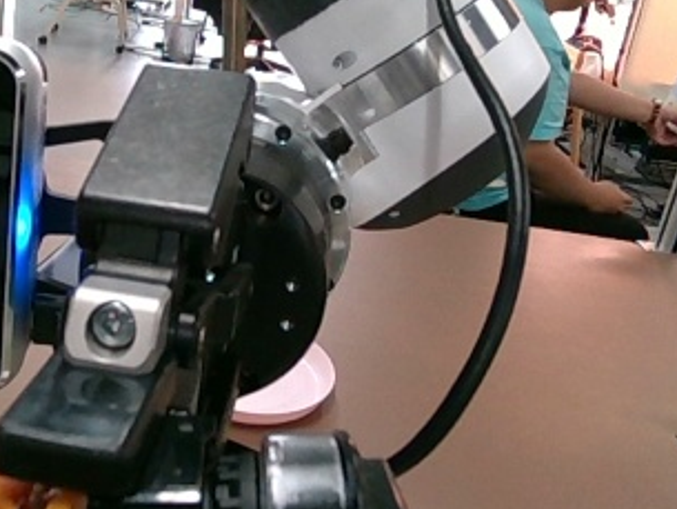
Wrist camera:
Please tell me the depth of the surface at (156,247) as seen from the camera.
153 mm.

Find the distance between the surface at (156,247) and the surface at (558,503).
780 mm.

How far do you reckon the surface at (278,496) is from the surface at (25,267)?
110 mm.

Checking: how far is the surface at (558,503) from my camera right now?
861 mm.

Find the depth of the surface at (236,374).
260 mm.

How far is the surface at (94,483) located from the surface at (236,374)?
138 mm.

